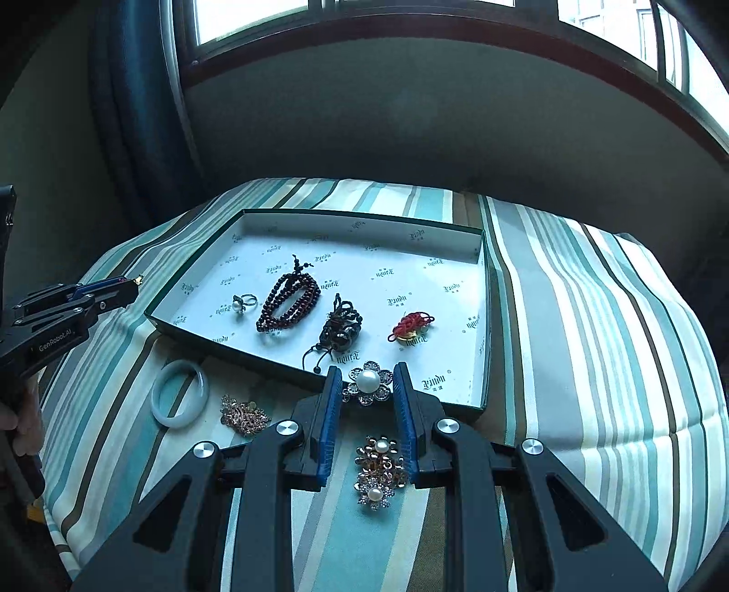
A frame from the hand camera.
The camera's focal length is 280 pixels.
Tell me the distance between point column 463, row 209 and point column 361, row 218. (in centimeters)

20.2

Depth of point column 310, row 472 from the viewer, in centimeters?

6.5

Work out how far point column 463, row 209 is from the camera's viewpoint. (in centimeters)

42.8

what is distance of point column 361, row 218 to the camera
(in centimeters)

32.9

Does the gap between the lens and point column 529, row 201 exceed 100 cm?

no

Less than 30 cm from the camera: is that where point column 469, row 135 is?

no

